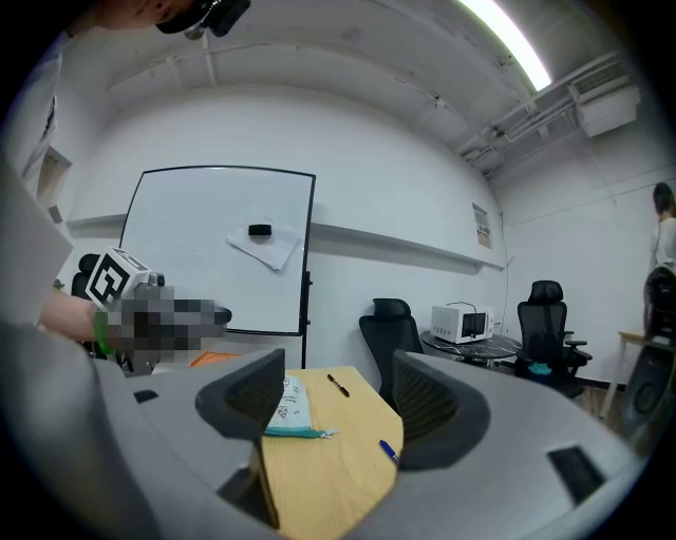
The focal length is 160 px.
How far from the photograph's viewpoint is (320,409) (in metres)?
0.348

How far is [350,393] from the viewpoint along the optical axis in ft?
1.399

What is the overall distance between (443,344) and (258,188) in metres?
1.478

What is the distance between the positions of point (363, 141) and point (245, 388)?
161.2 cm

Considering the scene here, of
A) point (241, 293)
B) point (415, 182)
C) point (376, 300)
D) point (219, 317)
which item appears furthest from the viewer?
point (415, 182)

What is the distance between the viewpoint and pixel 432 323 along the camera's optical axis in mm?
1142

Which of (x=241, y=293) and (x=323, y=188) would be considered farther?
(x=323, y=188)

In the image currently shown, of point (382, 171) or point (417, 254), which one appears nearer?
point (382, 171)

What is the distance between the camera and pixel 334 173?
3.331 feet

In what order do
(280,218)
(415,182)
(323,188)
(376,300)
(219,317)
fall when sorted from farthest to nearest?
(415,182) > (376,300) > (323,188) > (280,218) > (219,317)

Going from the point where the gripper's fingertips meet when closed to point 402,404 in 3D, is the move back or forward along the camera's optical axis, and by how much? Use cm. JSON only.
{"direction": "back", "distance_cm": 3.6}

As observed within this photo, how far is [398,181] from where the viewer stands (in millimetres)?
1188

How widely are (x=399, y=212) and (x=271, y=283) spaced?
1.042 m

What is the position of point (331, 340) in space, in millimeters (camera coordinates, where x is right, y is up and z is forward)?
(-49, -474, 1078)

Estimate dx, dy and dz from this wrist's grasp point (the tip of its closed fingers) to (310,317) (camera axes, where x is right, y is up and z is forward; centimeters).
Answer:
(-18.2, -25.0, 94.1)

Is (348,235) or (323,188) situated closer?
(323,188)

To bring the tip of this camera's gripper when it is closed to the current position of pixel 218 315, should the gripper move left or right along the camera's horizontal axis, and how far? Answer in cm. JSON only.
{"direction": "left", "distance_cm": 14.8}

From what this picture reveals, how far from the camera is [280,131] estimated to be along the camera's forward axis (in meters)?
0.921

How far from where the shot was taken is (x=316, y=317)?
106.0 centimetres

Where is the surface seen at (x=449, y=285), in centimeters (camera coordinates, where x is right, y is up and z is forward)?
(115.3, -12.5, 145.7)

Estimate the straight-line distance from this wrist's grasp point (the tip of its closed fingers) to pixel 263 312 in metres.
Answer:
0.702

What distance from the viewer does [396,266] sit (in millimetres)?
1278

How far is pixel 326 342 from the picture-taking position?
1.068m

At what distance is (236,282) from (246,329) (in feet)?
0.753

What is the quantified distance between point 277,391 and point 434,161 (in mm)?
2161

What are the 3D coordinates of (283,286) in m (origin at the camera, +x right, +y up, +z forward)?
(-0.260, -0.063, 0.739)

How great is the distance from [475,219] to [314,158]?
1949 millimetres
